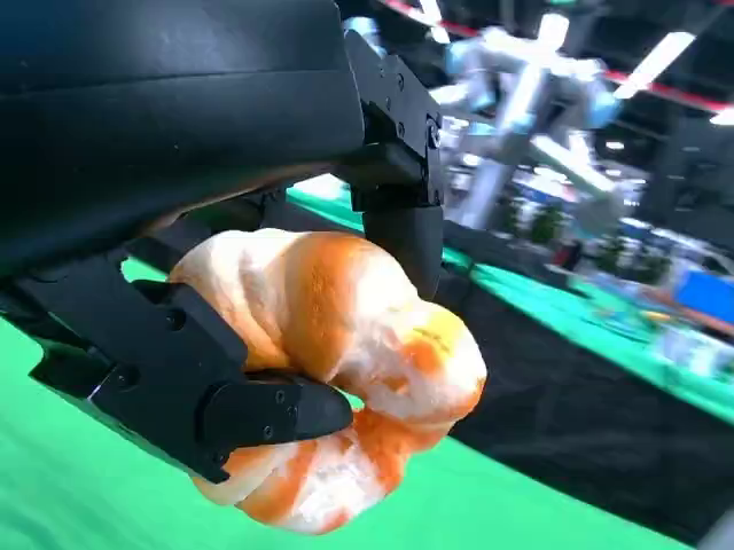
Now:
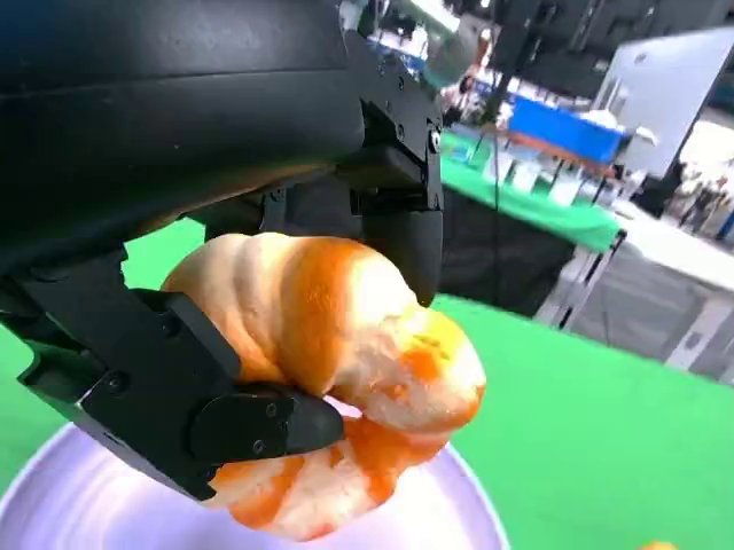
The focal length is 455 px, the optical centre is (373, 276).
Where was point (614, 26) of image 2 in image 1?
out of view
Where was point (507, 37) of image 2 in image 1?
[653, 189]
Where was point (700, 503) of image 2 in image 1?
out of view
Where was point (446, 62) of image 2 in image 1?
[592, 218]
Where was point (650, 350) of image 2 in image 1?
out of view
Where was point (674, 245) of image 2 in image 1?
out of view
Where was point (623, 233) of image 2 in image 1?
out of view
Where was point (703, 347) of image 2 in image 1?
out of view
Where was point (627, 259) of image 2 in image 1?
out of view
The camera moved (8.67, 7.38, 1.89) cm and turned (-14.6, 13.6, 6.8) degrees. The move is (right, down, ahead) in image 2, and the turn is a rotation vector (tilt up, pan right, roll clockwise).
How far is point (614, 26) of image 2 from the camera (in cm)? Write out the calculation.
Match in image 1: out of view, so can't triangulate
Depth by eye ≈ 229.2 cm
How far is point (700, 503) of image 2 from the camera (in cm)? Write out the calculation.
Match in image 1: out of view, so can't triangulate
Depth by eye ≈ 30.1 cm
